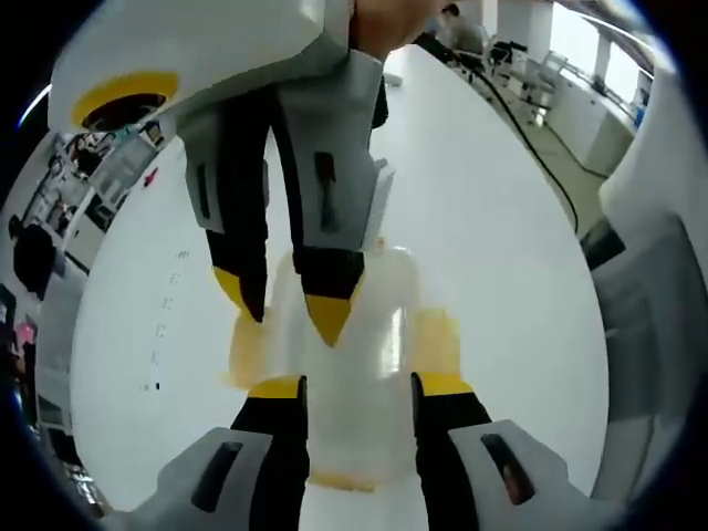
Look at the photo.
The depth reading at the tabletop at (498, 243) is 9.4 inches.
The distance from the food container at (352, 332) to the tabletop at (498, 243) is 7.6 inches.
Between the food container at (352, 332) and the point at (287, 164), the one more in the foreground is the point at (287, 164).
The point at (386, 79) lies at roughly 19.5 inches from the camera.
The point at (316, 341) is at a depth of 8.4 inches.
